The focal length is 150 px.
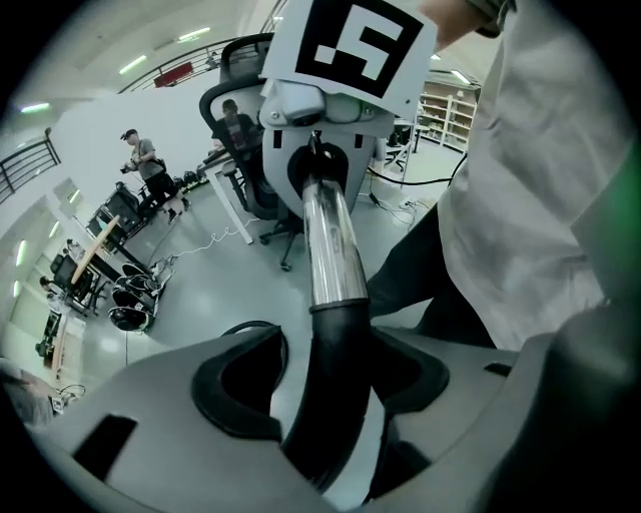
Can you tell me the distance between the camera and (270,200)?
0.738m

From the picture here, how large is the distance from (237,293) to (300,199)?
1143 millimetres

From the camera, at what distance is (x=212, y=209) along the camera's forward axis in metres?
1.929

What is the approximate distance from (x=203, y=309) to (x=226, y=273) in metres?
0.352

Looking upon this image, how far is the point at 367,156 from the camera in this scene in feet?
0.390

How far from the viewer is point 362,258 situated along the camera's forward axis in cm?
112.6

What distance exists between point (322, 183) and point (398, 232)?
1321 millimetres

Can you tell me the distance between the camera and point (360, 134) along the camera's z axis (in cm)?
10.6

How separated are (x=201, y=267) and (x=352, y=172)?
1648 millimetres

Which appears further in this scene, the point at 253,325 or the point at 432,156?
the point at 432,156

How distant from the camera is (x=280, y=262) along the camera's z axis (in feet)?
3.516

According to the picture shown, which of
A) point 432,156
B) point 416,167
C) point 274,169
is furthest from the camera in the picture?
point 432,156

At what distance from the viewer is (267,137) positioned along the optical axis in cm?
9.9

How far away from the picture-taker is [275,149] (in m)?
0.106

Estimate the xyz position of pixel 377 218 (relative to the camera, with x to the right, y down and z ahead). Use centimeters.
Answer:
(53.6, -33.8, 138.6)

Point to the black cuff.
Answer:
[336,341]

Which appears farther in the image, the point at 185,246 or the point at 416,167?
the point at 416,167

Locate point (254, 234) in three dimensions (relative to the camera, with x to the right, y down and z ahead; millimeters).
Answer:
(-657, -190, 1428)
